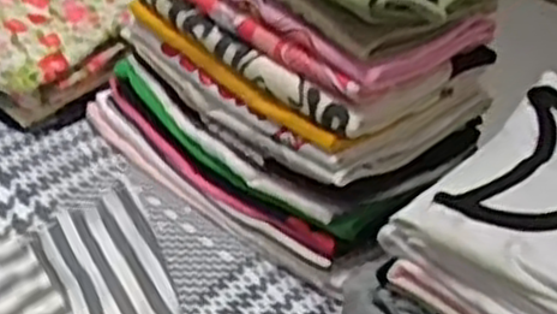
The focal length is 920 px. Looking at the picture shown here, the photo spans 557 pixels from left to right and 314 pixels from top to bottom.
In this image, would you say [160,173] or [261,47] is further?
[160,173]

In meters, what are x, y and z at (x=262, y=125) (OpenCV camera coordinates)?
(-0.013, -0.024, 0.713)

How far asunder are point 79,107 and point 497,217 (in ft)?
1.309

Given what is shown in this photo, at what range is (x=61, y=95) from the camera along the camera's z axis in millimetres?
813

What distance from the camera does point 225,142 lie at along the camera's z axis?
75.1 cm

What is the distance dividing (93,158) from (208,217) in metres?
0.121

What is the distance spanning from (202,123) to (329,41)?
0.505 ft

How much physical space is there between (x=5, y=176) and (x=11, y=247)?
0.088 m

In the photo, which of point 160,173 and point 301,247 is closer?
point 301,247

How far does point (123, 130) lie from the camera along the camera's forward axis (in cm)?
82.6

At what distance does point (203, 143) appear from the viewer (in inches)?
30.13

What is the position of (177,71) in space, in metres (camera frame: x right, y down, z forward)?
(-0.085, -0.071, 0.763)

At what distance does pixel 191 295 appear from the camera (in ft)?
2.313

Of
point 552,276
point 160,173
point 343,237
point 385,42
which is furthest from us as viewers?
point 160,173

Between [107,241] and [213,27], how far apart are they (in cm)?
18.7

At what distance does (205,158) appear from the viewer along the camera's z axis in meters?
0.770

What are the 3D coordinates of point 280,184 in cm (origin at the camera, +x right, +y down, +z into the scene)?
(0.0, 2.1, 72.2)

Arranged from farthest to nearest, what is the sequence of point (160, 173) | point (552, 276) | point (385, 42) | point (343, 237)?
point (160, 173) → point (343, 237) → point (385, 42) → point (552, 276)

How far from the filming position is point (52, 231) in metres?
0.707

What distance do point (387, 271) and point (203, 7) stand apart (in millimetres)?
250

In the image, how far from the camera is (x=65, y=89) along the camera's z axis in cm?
81.5

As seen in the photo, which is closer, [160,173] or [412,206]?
[412,206]

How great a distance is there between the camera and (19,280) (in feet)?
2.248
